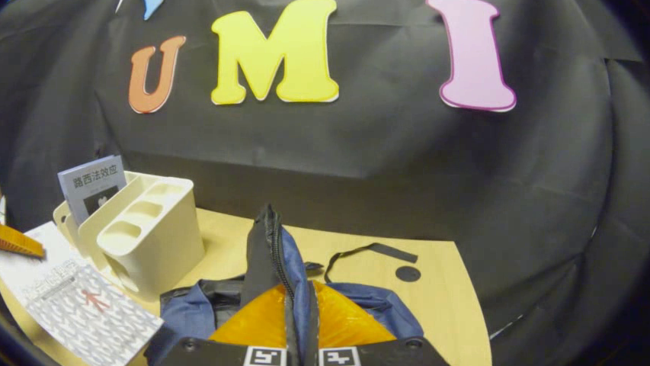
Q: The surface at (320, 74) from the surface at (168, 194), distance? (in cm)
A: 43 centimeters
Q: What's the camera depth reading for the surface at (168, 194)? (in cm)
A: 42 centimeters
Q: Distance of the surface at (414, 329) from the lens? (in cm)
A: 27 centimeters
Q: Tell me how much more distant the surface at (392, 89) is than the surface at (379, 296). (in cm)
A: 11 centimeters
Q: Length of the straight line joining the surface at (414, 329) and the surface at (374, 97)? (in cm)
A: 47 centimeters
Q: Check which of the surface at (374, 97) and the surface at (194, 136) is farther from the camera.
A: the surface at (194, 136)
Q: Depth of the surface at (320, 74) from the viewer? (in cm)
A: 50 centimeters
